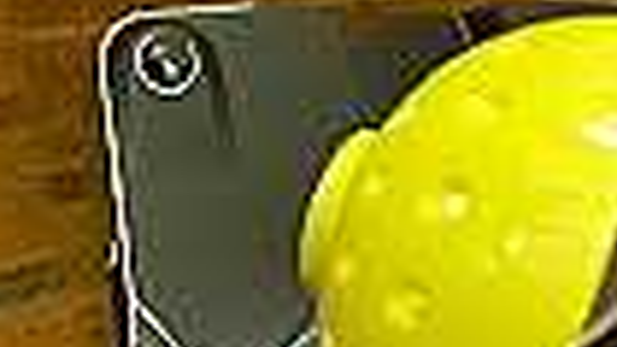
How much distance separates the camera from the yellow dimpled bowl near (x=490, y=238)?
A) 7 inches B) 3 inches C) 5 inches D) 2 inches
Answer: B
Give me the range from the camera to the point at (x=602, y=214).
A) 2 inches B) 1 inch C) 5 inches D) 3 inches
Answer: D
Distance from the point at (x=232, y=297) to the yellow dimpled bowl near (x=490, y=238)?
A) 6 inches B) 10 inches C) 15 inches D) 4 inches
Answer: C
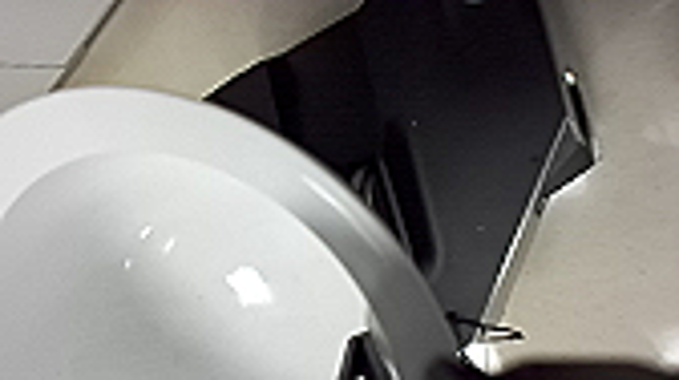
How much distance separates the camera from the glossy white bowl near (x=151, y=264)?
A) 3 inches B) 7 inches C) 1 inch D) 2 inches
Answer: B
Give me the range from the camera to the point at (x=240, y=248).
A) 4 inches B) 3 inches C) 7 inches D) 2 inches
Answer: C
Distance from the point at (x=373, y=66) to the point at (x=139, y=151)?
A) 10 inches B) 4 inches C) 6 inches D) 17 inches
Answer: D
